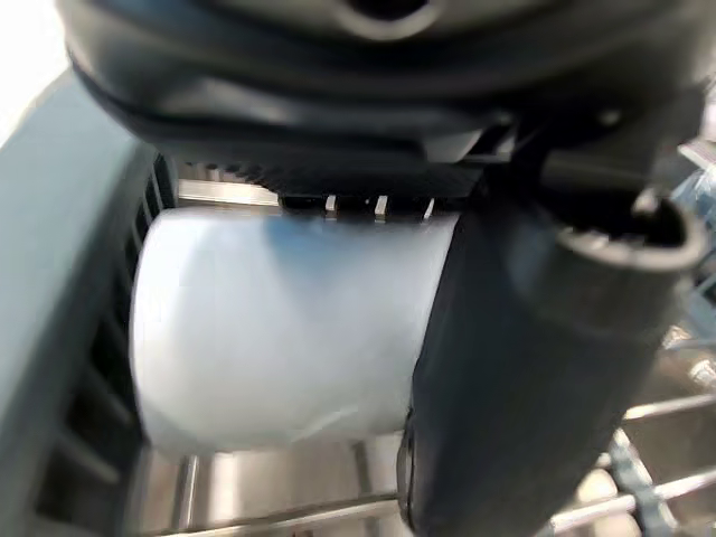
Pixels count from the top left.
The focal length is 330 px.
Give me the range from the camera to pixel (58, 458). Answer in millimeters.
Close to 61 millimeters.
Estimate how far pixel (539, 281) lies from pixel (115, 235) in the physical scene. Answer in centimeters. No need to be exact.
About 10 centimeters, straight-line.
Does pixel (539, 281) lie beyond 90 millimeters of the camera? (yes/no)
No
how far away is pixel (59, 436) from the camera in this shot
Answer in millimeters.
It's about 61 millimeters away.
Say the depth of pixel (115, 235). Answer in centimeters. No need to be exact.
I'd say 8 centimeters.
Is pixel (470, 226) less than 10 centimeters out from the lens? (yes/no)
Yes
